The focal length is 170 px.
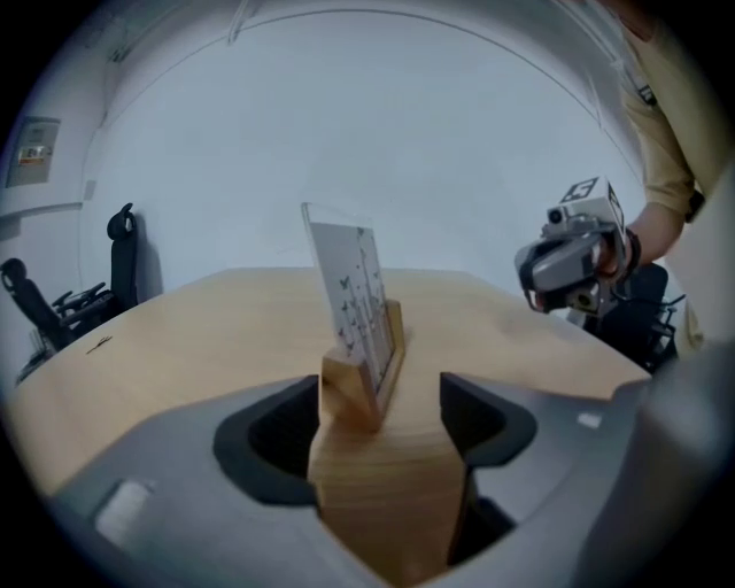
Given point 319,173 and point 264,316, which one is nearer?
point 264,316

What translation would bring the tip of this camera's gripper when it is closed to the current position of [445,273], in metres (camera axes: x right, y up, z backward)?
(0.256, 0.124, -0.498)

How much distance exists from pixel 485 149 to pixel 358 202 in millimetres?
589

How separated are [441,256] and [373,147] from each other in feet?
1.57

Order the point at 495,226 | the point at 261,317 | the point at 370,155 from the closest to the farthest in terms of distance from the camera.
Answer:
the point at 261,317 → the point at 370,155 → the point at 495,226

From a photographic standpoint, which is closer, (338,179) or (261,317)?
(261,317)

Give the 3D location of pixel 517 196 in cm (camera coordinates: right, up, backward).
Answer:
(64.8, 43.3, -58.6)

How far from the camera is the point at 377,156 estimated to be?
519mm

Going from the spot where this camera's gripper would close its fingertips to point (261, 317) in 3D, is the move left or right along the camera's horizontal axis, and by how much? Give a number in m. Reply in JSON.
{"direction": "left", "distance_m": 0.190}

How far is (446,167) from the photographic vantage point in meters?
0.54

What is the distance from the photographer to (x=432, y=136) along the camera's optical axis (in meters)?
0.50

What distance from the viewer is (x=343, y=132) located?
0.48m

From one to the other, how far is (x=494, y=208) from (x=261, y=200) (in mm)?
921

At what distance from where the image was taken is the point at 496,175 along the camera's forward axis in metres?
0.56

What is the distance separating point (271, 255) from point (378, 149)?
0.55 meters

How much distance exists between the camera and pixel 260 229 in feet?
1.83

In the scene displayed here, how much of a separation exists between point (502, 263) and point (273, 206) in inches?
38.00

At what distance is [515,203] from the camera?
595mm

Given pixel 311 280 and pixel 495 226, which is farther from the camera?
pixel 495 226

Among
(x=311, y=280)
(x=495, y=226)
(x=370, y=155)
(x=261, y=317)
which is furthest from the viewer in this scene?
(x=495, y=226)

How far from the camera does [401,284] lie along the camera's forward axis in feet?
1.53

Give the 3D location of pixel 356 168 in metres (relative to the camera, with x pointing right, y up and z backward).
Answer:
(-0.058, 0.436, -0.527)

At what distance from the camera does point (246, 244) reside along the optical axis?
567 mm

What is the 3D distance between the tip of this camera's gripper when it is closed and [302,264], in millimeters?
592

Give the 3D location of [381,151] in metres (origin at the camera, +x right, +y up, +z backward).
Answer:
(0.031, 0.504, -0.513)

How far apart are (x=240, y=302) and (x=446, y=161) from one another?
30.97 inches
